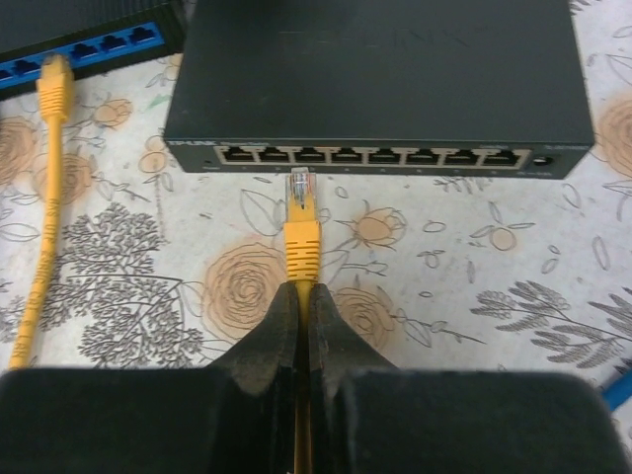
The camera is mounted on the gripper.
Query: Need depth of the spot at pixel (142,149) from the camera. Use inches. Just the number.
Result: 7.7
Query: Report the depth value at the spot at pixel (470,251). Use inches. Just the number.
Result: 6.4
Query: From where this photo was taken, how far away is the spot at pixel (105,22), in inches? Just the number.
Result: 7.6
